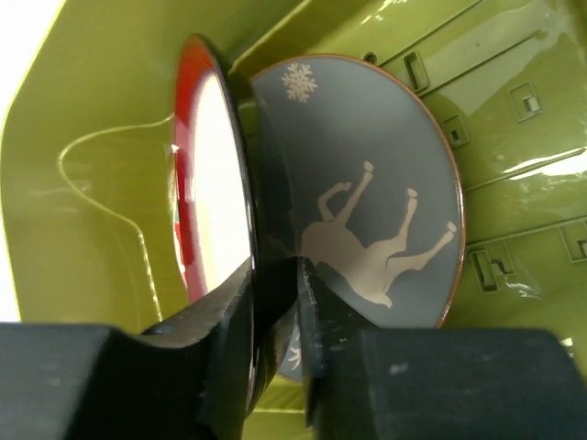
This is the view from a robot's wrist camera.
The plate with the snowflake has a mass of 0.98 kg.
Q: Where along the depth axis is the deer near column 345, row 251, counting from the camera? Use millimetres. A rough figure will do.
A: 222 mm
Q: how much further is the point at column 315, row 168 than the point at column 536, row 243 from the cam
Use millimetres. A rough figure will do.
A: 46 mm
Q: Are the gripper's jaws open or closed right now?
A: Closed on a plate
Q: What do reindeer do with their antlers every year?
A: Reindeer shed their antlers and grow a new set each year.
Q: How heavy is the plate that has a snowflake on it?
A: The plate with the snowflake has a mass of 0.98 kg.
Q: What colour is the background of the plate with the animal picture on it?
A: Its background is grey.
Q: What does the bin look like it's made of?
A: Shiny plastic
